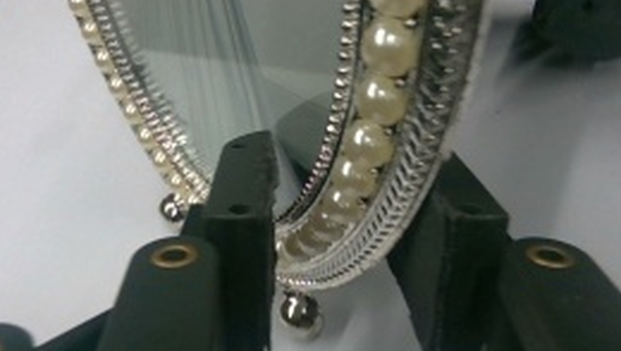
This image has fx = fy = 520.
- Can you tell how far point [5, 177] is from the camera? Use millimeters. Digits only.
= 209
- Quick check: how far is point [514, 194] from point [564, 228]? Use millimeters. Digits only.
= 15
- What's the depth to point [564, 228]? Use millimeters. Digits only.
= 125
- Tell me how far into the scene point [514, 194] sits, measured from the camera. Use millimeters. Digits only.
= 134
- What depth does the camera see point [431, 82] at? Use millimeters. Digits only.
= 70
